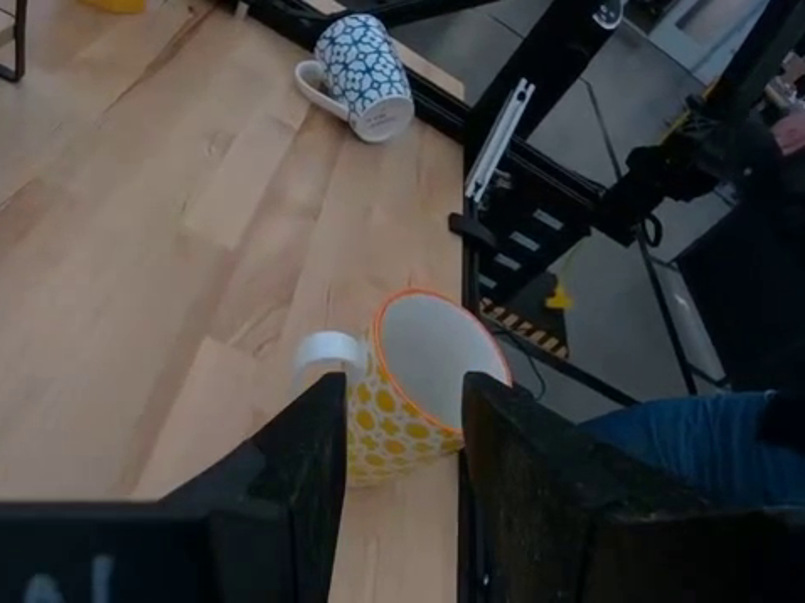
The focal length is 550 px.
If you crop this photo from the top edge downward, is the yellow-dotted mug @ column 428, row 342 the last of the two to be cut away, compared with the patterned mug @ column 356, row 66?
yes
Printing this photo line by line beginning at the top, would the yellow-dotted mug @ column 428, row 342 start printing later than the patterned mug @ column 356, row 66?
yes
